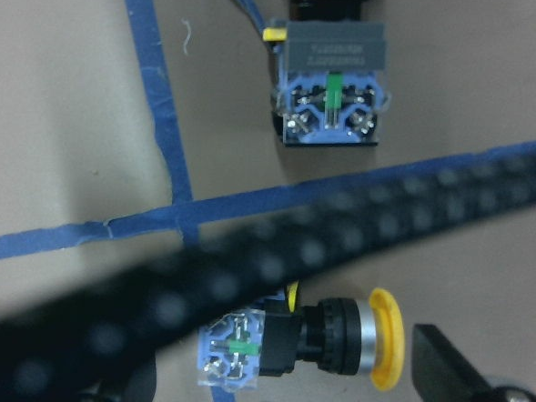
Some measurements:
> Give the two-axis move, ignoring depth, that centers the gripper on the yellow button at x=327, y=352.
Right 18 mm and down 7 mm.
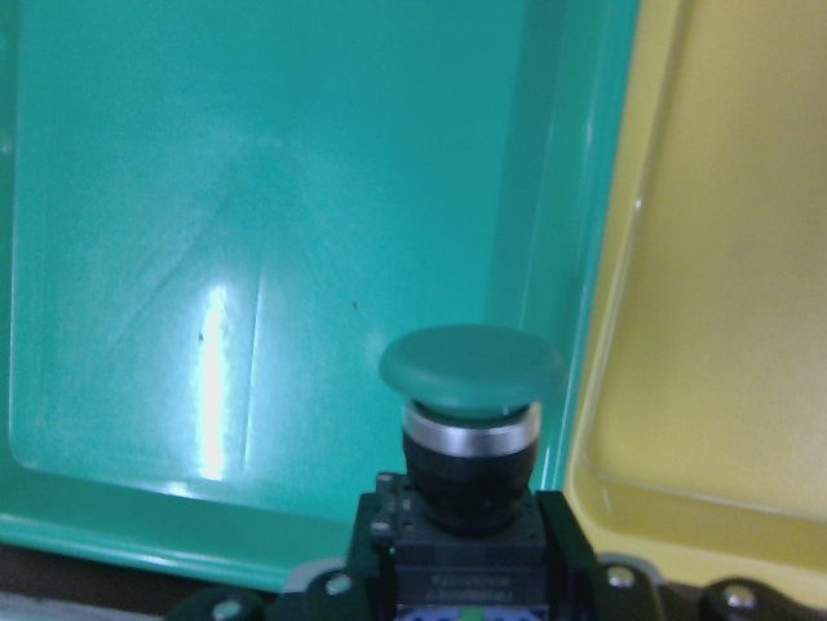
> Give the two-axis move, ignoring depth, that centers the gripper on the green button at x=473, y=370.
Right 1 mm and up 47 mm.
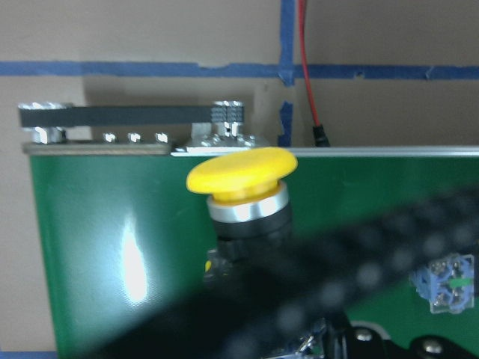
> Give the two-axis move, ignoring depth, that centers the gripper on the yellow button at x=242, y=170.
Left 12 mm and up 63 mm.
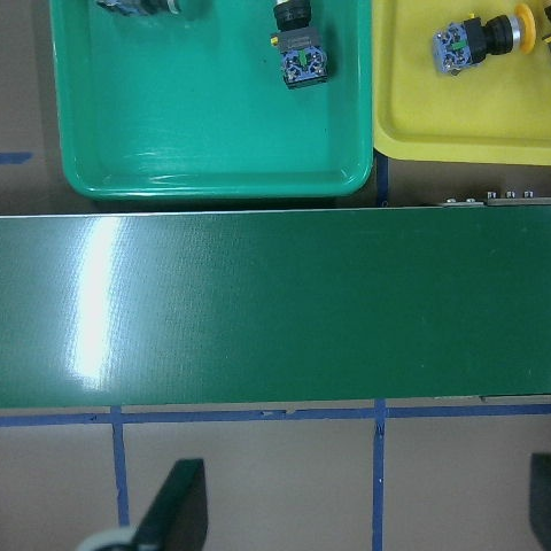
> Give the two-axis move, ignoring depth, that centers the gripper on the yellow buttons at x=479, y=40.
Right 108 mm and up 212 mm.
